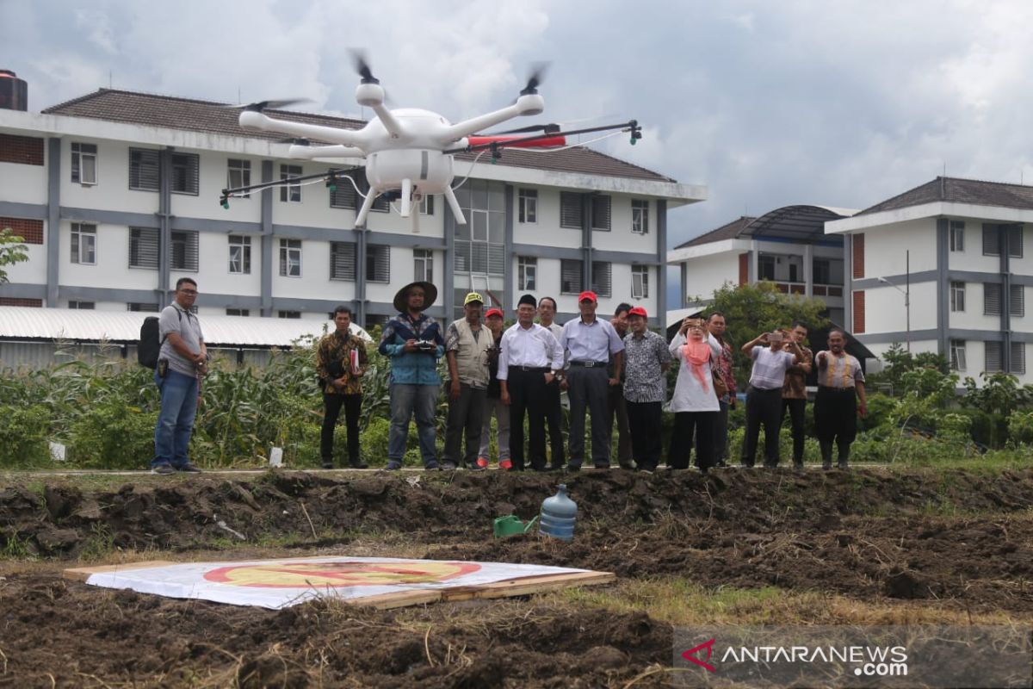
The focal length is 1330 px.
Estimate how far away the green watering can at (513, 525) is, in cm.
1066.4
